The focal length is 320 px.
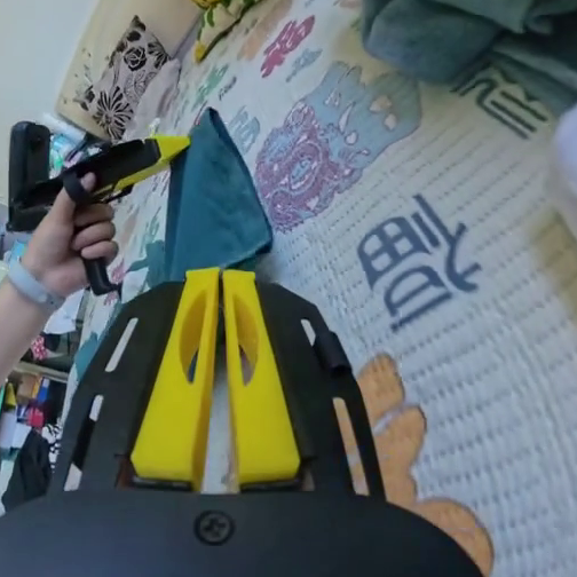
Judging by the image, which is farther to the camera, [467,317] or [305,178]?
[305,178]

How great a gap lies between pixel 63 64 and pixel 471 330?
8.115 ft

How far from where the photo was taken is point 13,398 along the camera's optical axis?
6.554 feet

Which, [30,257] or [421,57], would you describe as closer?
[421,57]

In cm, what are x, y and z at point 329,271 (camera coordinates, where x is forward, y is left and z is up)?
(22.8, -2.9, 1.1)

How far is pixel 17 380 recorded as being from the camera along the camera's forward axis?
6.439 ft

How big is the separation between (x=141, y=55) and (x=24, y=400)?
266.6 cm

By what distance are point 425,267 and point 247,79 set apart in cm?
50.0

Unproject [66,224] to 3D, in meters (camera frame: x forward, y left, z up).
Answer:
(0.236, 0.194, 0.057)

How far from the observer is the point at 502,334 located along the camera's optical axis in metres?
0.136

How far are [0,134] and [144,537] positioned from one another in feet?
9.610

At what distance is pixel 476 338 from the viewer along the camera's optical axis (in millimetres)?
145

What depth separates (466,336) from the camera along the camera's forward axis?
0.488ft

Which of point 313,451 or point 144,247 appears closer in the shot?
point 313,451

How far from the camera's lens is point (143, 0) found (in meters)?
1.202

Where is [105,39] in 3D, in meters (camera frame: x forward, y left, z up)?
(1.336, 0.990, 1.480)

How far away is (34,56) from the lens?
51.69 inches

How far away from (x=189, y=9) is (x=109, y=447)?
6.666 ft

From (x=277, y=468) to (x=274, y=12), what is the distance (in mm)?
795

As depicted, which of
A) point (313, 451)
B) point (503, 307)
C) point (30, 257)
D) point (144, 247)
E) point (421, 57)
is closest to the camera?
point (313, 451)

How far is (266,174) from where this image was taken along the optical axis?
1.103 ft

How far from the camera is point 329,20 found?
35.4 cm

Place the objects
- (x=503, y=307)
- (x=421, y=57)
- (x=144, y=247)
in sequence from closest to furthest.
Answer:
1. (x=503, y=307)
2. (x=421, y=57)
3. (x=144, y=247)
